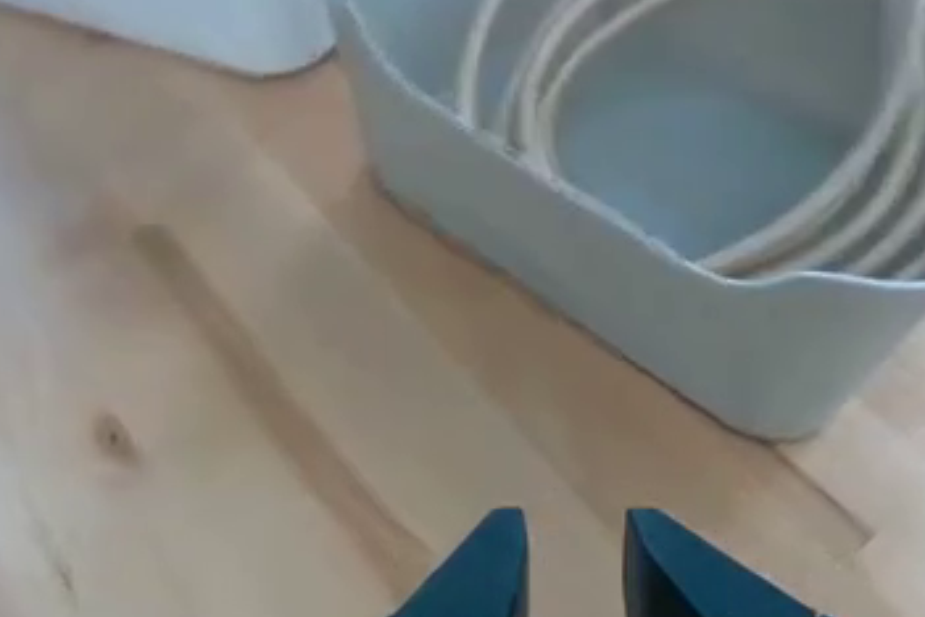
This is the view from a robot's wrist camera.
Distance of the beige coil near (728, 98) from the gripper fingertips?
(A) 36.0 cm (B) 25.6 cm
B
